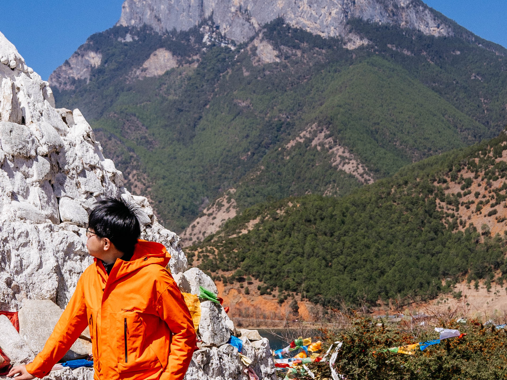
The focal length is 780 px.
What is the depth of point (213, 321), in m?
5.45
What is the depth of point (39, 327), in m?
4.28
